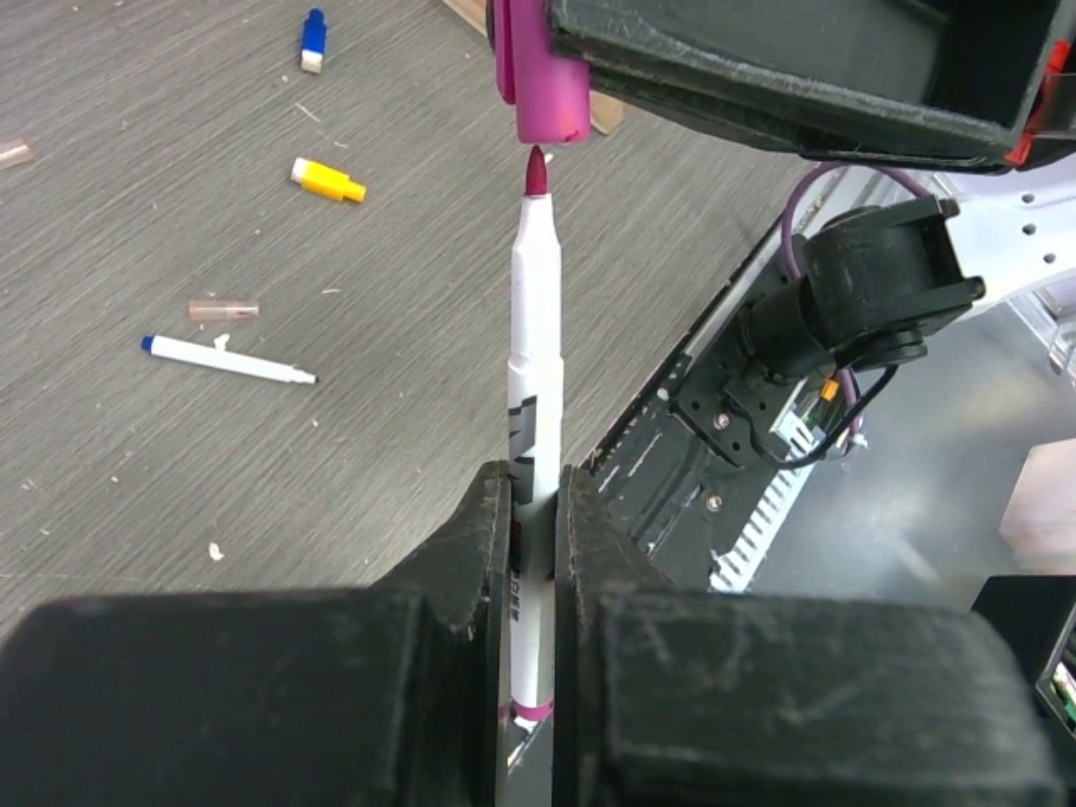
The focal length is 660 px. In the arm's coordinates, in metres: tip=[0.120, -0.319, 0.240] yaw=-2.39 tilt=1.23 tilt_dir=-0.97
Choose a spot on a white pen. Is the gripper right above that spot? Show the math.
White pen: pixel (158, 345)
Going straight down, the gripper lands at: (366, 559)
Error right in the image ≈ -0.112 m
Error up in the image ≈ 0.098 m
Image right, in the arm's axes = (cos(yaw), sin(yaw)) = (cos(-2.39), sin(-2.39)) = (-0.731, -0.683)
Image up, in the arm's axes = (-sin(yaw), cos(yaw)) = (0.683, -0.731)
Move = error right * image right + error up * image up = -0.112 * (-0.731, -0.683) + 0.098 * (0.683, -0.731) = (0.149, 0.005) m
Target = tip + move = (0.120, -0.319) + (0.149, 0.005) = (0.269, -0.314) m
Length of the move = sqrt(0.149^2 + 0.005^2) = 0.149 m
Lined up (within 0.02 m)? 0.149 >= 0.02, so no
